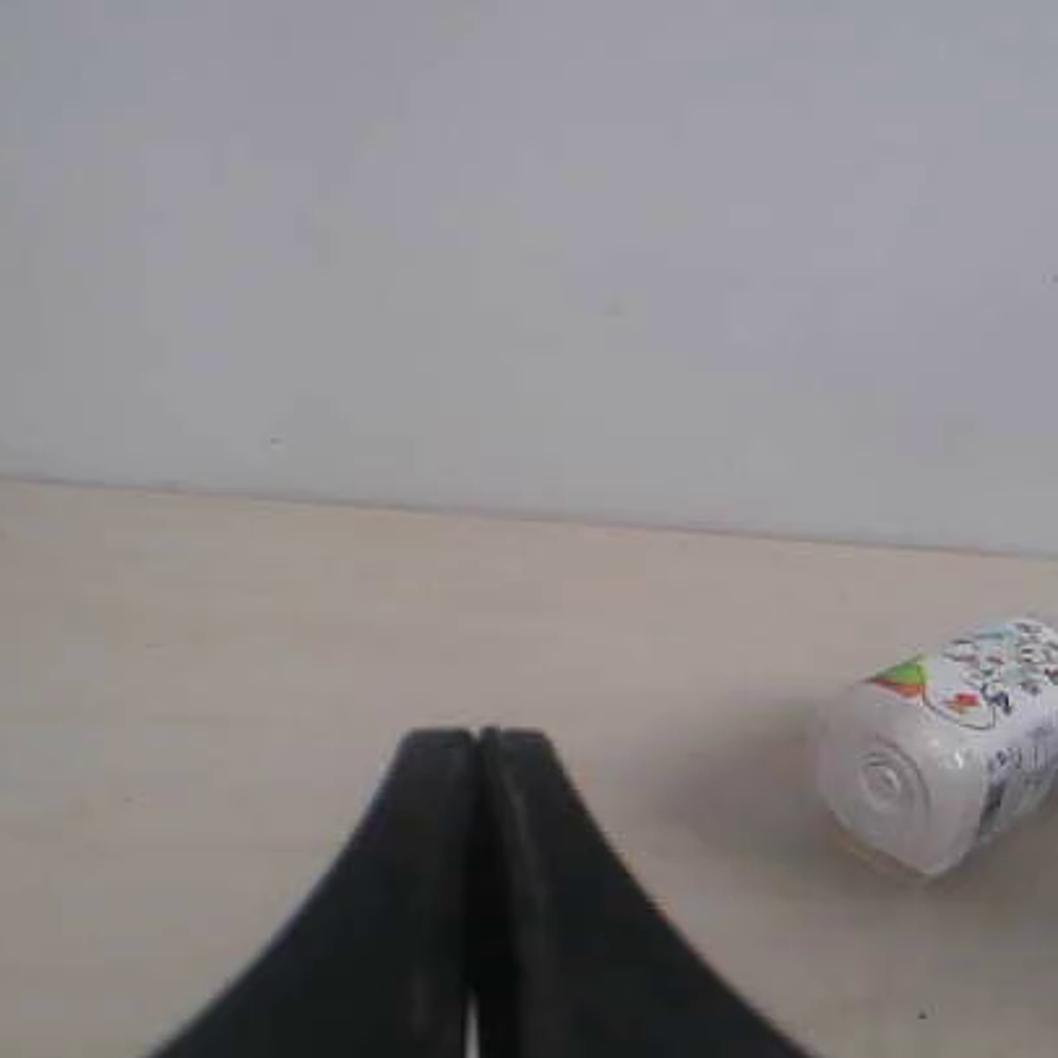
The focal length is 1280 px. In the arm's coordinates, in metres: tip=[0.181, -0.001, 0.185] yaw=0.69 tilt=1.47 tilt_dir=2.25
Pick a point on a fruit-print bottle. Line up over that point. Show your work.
Fruit-print bottle: pixel (965, 743)
Spot straight below the gripper: below the image
Error right in the image: about 0.191 m
Error up in the image: about 0.272 m
Image right, in the arm's axes = (cos(yaw), sin(yaw)) = (cos(0.69), sin(0.69)) = (0.771, 0.637)
Image up, in the arm's axes = (-sin(yaw), cos(yaw)) = (-0.637, 0.771)
Move = error right * image right + error up * image up = 0.191 * (0.771, 0.637) + 0.272 * (-0.637, 0.771) = (-0.026, 0.331) m
New position = tip + move = (0.181, -0.001) + (-0.026, 0.331) = (0.155, 0.330) m
Distance to move = sqrt((-0.026)^2 + 0.331^2) = 0.332 m
Already lined up (within 0.02 m)? 0.332 >= 0.02, so no
